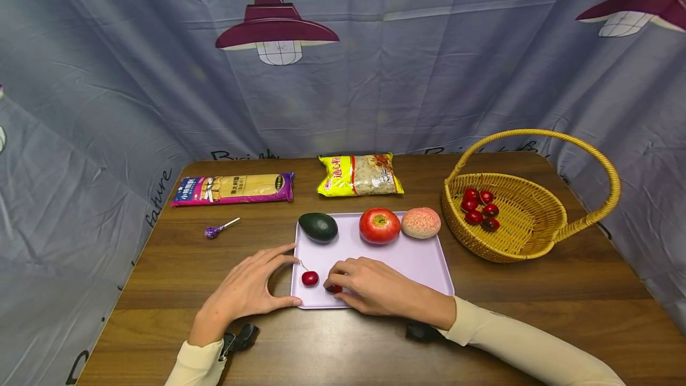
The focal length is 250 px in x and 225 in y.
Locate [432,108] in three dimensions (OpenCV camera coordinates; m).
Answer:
(0.219, -0.215, 0.576)

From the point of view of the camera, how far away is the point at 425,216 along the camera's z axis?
0.499m

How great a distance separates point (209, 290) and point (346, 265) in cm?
28.9

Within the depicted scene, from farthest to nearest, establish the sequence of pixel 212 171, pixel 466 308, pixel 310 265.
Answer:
pixel 212 171, pixel 310 265, pixel 466 308

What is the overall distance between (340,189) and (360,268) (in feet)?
0.815

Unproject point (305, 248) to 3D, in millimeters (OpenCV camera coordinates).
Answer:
(-69, 130, 535)

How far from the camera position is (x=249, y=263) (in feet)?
1.519

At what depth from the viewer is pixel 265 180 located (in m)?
0.625

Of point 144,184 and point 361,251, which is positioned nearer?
point 361,251

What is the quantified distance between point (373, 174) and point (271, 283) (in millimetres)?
350

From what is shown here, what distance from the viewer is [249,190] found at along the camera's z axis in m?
0.615

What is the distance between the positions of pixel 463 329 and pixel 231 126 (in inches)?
25.16

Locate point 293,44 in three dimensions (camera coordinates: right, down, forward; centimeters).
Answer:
(-7.6, -28.7, 43.8)

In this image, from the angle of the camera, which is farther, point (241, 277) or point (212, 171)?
point (212, 171)

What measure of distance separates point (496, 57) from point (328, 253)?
1.766ft

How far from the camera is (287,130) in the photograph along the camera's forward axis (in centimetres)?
61.6

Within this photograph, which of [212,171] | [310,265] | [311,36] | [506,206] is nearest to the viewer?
[311,36]

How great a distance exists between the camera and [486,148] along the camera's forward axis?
0.705 metres

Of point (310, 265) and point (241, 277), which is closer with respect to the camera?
point (241, 277)

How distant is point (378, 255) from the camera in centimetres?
53.9

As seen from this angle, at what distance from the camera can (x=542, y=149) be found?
69.5 centimetres

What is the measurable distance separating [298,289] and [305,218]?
0.154 metres

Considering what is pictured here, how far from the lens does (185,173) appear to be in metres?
0.688
